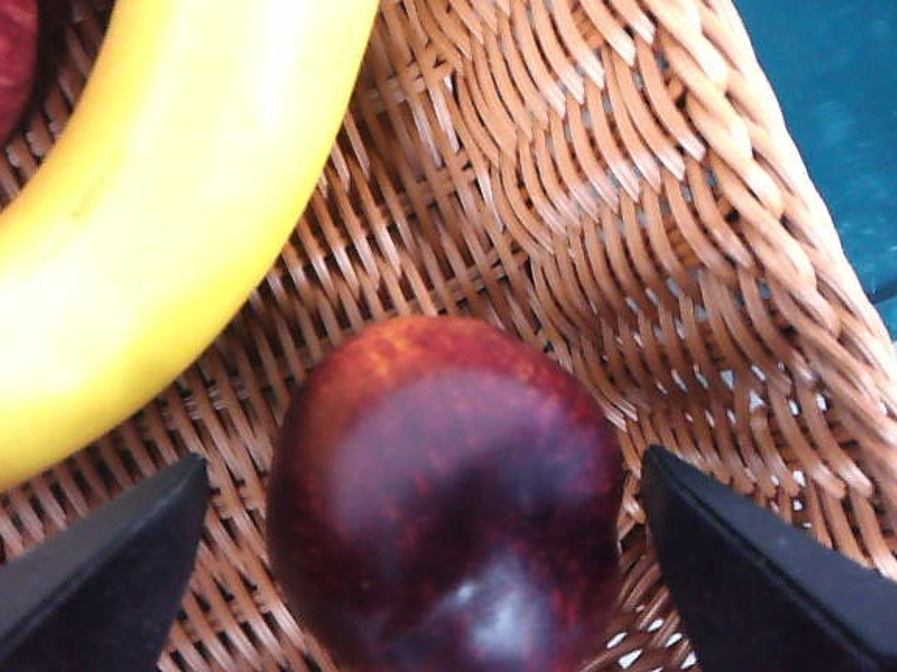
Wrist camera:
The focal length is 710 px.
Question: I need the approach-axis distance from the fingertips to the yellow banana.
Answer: 0.6 cm

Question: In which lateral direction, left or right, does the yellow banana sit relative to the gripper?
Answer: left

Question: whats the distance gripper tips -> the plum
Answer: 2.5 cm

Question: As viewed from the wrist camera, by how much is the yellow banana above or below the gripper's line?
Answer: 4.8 cm up

